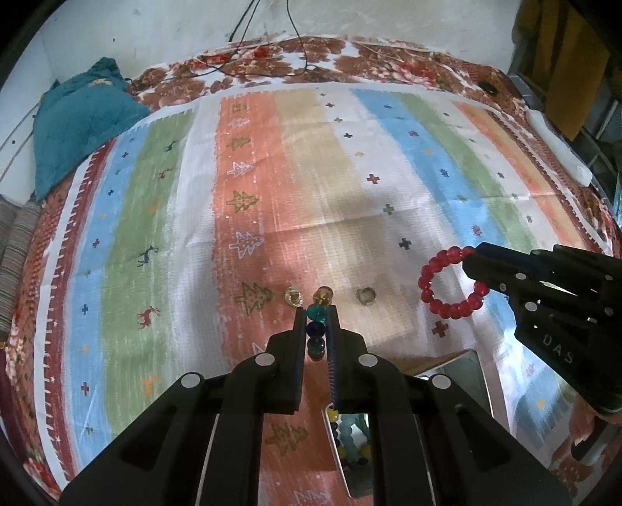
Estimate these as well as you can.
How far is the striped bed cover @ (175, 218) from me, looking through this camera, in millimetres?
Approx. 288 millimetres.
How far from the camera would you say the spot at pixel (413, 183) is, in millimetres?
Approx. 337 millimetres.
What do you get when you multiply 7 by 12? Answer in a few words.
84
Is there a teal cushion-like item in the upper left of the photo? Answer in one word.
Yes
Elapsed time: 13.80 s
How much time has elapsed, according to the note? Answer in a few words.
13.80 s
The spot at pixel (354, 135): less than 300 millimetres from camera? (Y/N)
N.
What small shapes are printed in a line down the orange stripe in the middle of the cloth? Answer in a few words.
Small tree shapes
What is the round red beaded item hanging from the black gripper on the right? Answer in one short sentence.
It is a bracelet made of red beads.
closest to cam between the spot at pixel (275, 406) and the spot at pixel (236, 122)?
The spot at pixel (275, 406).
